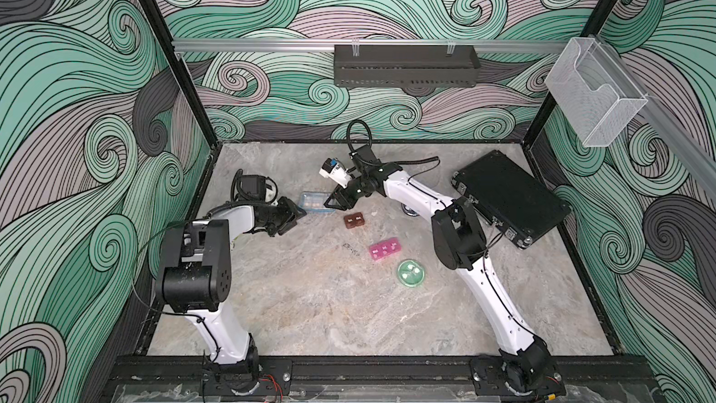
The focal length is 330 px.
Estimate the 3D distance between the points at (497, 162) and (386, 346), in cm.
67.7
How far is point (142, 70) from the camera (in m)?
0.877
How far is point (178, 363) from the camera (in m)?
0.782
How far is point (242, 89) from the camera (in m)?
1.110
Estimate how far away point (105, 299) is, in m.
0.749
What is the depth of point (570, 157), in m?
1.049
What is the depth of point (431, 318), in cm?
83.4
